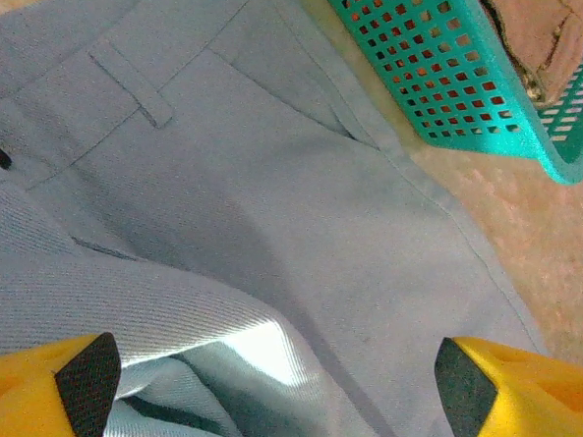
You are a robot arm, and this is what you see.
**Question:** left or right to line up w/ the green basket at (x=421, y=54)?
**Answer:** right

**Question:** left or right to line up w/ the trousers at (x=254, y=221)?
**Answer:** left

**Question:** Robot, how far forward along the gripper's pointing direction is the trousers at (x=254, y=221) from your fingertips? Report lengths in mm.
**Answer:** 141 mm

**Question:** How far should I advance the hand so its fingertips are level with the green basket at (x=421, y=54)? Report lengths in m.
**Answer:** 0.193 m

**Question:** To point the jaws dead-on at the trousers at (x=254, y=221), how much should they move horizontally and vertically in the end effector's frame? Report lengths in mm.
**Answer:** left by 16 mm and down by 52 mm

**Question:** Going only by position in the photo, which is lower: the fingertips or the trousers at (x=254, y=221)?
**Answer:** the fingertips

